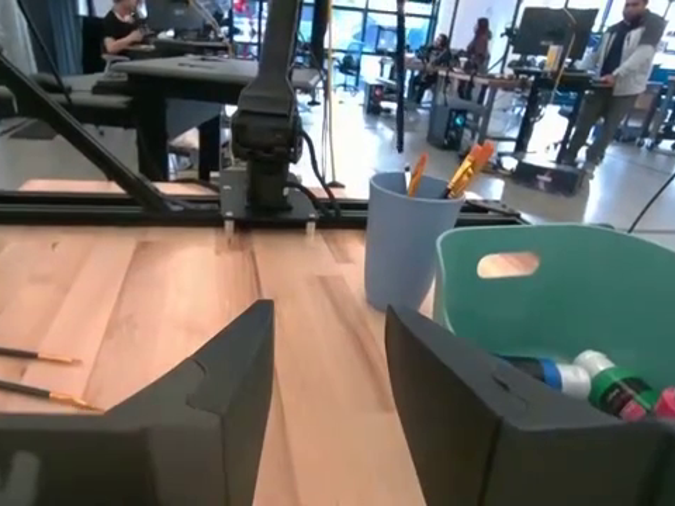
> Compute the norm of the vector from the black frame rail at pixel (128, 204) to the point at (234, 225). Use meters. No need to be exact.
0.15 m.
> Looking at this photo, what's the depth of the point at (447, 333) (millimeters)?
91 mm.
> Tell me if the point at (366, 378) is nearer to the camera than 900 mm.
Yes.
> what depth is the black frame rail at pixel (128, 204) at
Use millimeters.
576 mm.
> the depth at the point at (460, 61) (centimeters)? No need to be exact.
503 cm.
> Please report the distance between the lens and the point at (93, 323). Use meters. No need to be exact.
0.37 m.
